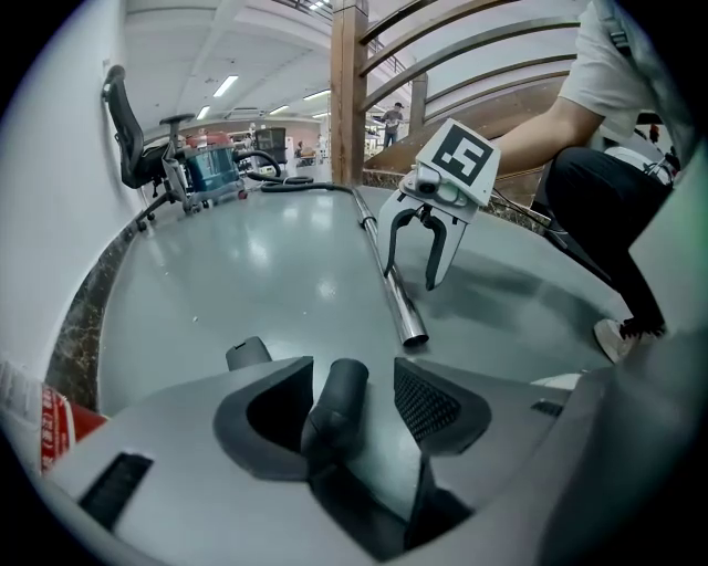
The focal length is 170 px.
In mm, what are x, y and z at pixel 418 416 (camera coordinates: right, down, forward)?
(33, 69, 67)

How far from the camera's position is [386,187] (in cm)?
101.8

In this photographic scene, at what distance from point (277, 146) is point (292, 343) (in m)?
3.457

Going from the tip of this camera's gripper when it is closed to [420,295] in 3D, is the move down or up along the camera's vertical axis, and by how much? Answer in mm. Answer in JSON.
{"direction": "up", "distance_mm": 27}

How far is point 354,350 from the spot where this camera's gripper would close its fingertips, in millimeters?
86

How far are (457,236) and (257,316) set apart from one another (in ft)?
0.963

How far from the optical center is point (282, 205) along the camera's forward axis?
69.6 centimetres

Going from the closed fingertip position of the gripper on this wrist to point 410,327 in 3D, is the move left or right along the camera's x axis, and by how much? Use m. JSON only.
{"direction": "right", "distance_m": 0.060}

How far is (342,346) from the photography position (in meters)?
0.193

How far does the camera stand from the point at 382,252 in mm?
211

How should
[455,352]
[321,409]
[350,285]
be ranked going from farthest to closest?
[350,285], [455,352], [321,409]

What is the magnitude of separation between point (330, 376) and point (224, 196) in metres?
1.263

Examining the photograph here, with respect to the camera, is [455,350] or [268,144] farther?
[268,144]

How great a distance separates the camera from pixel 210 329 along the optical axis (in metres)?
0.194

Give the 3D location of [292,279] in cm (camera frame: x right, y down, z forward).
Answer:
(-11.1, -0.1, 29.1)

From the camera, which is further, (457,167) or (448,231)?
(448,231)

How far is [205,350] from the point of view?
0.552ft

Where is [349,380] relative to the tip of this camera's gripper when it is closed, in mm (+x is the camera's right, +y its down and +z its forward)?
(-12, 32, 18)

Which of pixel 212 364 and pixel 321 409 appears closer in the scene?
pixel 321 409

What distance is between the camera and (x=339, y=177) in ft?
3.316

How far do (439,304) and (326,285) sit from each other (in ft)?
0.618

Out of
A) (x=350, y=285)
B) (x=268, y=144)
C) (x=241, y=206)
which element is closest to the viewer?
(x=350, y=285)

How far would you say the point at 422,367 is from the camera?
0.077m

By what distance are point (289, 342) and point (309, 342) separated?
0.026 meters

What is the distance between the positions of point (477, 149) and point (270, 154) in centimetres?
340.2

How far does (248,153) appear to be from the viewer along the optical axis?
2.786 ft

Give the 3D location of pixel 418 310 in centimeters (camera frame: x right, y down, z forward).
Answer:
(9.8, 4.6, 24.0)
